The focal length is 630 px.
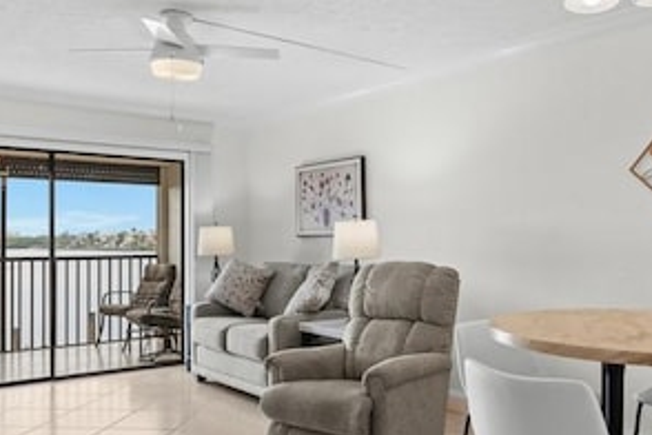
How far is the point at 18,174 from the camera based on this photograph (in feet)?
21.8

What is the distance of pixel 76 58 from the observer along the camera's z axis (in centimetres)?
431

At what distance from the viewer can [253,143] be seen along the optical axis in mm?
6522

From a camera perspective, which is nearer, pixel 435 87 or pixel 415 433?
pixel 415 433

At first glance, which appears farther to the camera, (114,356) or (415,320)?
(114,356)

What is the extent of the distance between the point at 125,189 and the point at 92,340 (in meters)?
1.76

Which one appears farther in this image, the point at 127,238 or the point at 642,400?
the point at 127,238

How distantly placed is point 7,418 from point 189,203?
249cm

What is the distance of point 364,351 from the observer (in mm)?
3416

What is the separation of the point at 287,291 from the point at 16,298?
350 centimetres

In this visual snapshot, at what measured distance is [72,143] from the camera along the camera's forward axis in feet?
18.1

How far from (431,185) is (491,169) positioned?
56 cm

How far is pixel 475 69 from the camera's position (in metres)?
4.17

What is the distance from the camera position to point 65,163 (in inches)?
263

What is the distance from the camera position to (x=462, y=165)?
167 inches

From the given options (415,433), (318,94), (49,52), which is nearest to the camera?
(415,433)

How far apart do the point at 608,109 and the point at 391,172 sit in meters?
1.83

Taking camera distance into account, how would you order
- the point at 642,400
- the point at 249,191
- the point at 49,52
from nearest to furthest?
the point at 642,400 → the point at 49,52 → the point at 249,191

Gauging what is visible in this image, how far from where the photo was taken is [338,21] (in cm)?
350

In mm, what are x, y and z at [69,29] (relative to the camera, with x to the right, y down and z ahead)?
(-1411, -1043, 3719)

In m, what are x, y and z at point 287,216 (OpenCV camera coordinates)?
(-0.34, 0.00, 5.98)

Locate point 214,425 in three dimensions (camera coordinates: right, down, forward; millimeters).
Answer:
(-698, 1336, 4071)

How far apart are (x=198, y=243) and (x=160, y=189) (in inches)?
68.0
